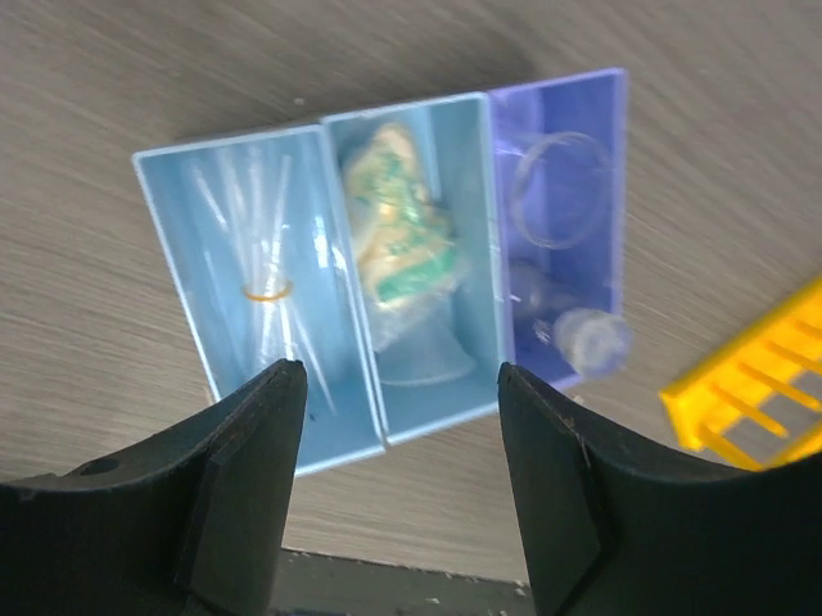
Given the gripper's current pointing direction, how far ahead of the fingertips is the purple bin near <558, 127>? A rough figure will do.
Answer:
About 19 centimeters.
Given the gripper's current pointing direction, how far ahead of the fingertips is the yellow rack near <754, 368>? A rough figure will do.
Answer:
About 15 centimeters.
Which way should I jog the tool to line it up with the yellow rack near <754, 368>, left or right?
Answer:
From what I can see, right.
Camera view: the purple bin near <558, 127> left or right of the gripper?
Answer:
My answer: right.
